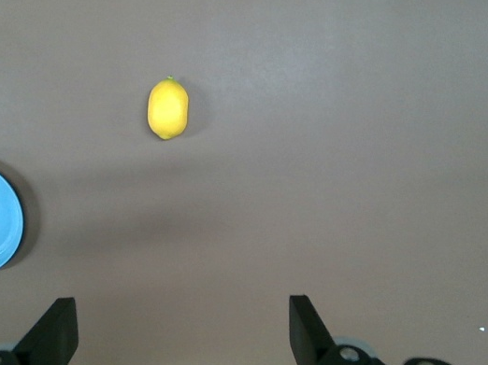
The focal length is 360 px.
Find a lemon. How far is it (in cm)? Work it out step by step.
Location: (169, 98)
Opposite edges: (168, 77), (168, 138)
Span in the image = 138 - 77 = 61 px
Real span: about 9.0 cm
Distance = focal length * real span / span in the image = 360 * 9.0 / 61 = 53.1 cm
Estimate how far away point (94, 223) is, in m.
0.598
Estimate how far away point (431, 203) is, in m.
0.589
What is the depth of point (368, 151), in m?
0.577
